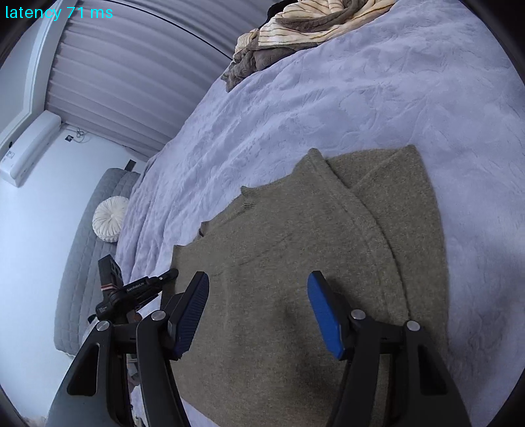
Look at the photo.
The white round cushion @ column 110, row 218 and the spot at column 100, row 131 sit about 129cm from each other.
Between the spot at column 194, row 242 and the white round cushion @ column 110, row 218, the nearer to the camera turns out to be the spot at column 194, row 242.
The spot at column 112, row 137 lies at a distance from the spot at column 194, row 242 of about 228cm.
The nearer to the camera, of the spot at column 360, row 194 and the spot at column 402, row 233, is the spot at column 402, row 233.
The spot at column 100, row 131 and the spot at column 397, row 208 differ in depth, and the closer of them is the spot at column 397, row 208.
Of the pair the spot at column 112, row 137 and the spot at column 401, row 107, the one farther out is the spot at column 112, row 137.
